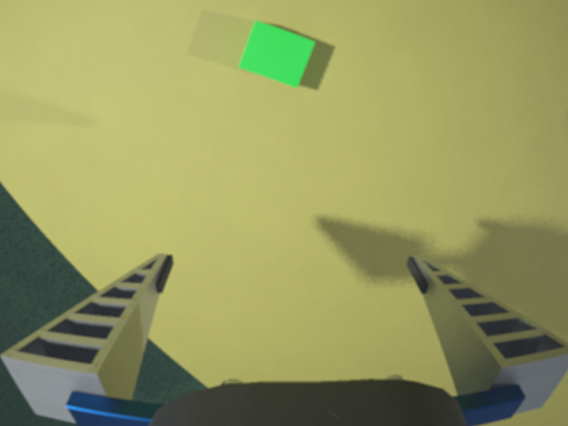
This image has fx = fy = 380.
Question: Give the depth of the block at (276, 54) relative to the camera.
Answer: 191 mm.

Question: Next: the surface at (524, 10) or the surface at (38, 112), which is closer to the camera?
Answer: The surface at (524, 10).

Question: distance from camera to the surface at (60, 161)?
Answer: 235 mm.

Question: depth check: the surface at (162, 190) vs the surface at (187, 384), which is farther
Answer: The surface at (187, 384).

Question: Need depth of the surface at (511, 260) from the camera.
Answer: 272 mm.

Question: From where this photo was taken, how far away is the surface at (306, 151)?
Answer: 234 mm.

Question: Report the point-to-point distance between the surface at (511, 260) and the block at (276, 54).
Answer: 241 mm.

